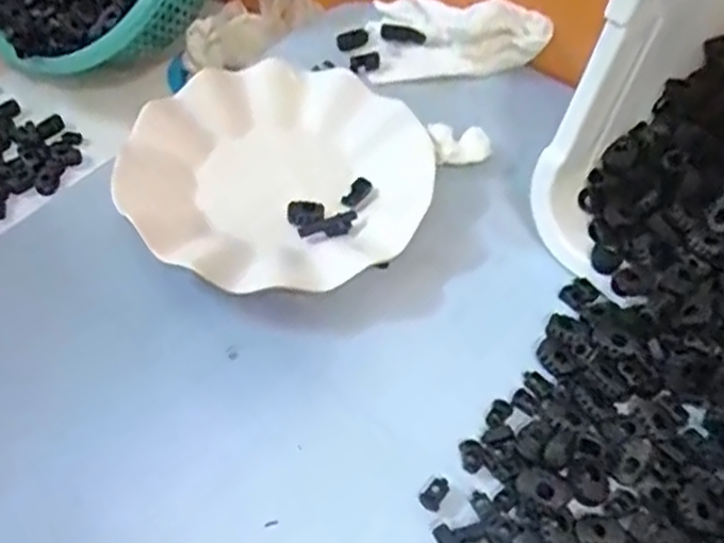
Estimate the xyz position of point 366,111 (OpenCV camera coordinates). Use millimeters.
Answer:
(3, -106, 483)

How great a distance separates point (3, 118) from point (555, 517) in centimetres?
53.5

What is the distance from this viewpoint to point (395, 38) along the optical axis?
1.760 ft

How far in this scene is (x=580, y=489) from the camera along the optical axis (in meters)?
0.346

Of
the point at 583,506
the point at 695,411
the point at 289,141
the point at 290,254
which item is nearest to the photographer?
the point at 583,506

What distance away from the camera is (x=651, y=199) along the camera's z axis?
41.9 centimetres

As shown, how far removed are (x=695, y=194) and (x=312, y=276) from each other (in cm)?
21.5

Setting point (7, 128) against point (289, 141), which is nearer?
point (289, 141)

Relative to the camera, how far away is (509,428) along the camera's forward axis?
36.2 centimetres

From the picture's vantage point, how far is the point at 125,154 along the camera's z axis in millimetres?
424

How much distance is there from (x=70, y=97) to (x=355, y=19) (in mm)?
252

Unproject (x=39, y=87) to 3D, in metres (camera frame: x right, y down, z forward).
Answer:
(-0.276, -0.157, 0.607)

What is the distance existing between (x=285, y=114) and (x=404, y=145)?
84 mm

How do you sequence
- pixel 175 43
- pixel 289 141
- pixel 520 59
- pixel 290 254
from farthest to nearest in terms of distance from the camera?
pixel 175 43 → pixel 520 59 → pixel 289 141 → pixel 290 254

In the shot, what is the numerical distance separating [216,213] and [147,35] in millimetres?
206

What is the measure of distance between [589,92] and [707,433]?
7.00 inches

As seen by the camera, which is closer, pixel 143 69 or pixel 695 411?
pixel 695 411

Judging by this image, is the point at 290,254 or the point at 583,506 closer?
the point at 583,506

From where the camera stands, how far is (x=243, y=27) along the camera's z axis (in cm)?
61.6

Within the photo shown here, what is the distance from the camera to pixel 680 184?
41.7cm

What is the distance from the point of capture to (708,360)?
0.378m

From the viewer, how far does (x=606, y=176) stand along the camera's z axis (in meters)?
0.428

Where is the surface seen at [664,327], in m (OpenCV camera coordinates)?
(0.154, 0.029, 0.383)
